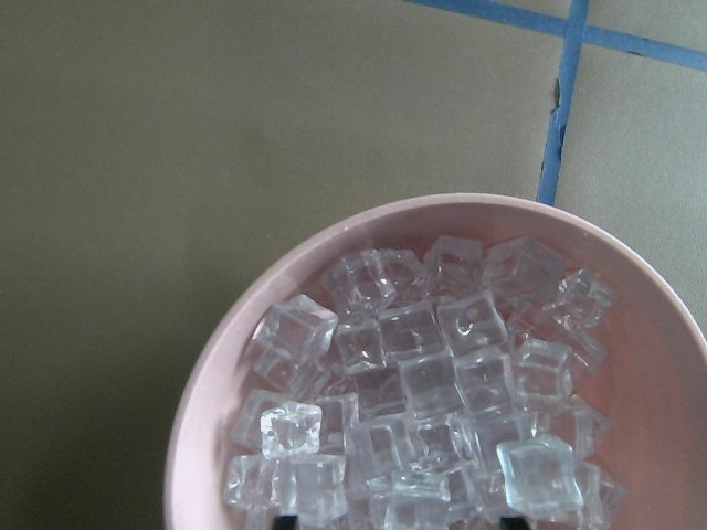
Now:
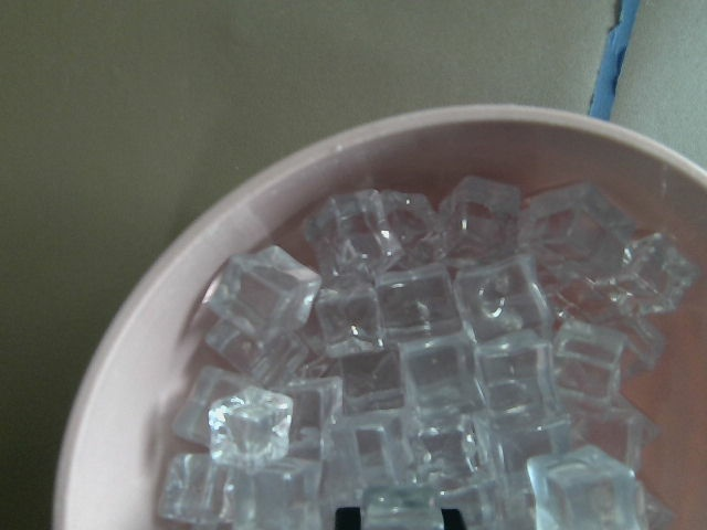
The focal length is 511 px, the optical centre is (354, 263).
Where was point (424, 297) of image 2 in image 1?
[416, 327]
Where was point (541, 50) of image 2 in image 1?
[499, 131]
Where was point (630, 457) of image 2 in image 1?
[580, 442]
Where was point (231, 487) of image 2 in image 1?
[277, 478]
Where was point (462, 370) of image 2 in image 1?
[446, 380]
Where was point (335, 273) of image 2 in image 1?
[347, 312]
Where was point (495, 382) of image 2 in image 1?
[471, 388]
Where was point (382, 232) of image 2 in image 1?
[381, 280]
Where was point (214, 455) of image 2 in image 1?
[265, 453]
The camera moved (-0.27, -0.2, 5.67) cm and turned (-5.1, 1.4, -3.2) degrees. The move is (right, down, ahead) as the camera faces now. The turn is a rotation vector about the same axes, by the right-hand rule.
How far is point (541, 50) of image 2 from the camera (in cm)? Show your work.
In image 1: (499, 131)
Lens distortion: small
Without the rotation = (499, 131) rotated by (5.1, -1.4, 3.2) degrees = (498, 91)
Disparity in x = 498 - 541 = -43 px
Pixels from centre = 498 - 354 = 144 px
Depth = (focal length × move right - pixels from centre × move ahead) / disparity = (511 × (-0.27) - 144 × 5.67) / (-43) = (-137.97 - 816.48) / (-43) = -954.45 / (-43) = 22.2 cm
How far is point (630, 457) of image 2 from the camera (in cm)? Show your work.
In image 1: (580, 442)
Lens distortion: small
Without the rotation = (580, 442) rotated by (5.1, -1.4, 3.2) degrees = (551, 402)
Disparity in x = 551 - 630 = -79 px
Pixels from centre = 551 - 354 = 197 px
Depth = (focal length × move right - pixels from centre × move ahead) / disparity = (511 × (-0.27) - 197 × 5.67) / (-79) = (-137.97 - 1116.99) / (-79) = -1254.96 / (-79) = 15.9 cm
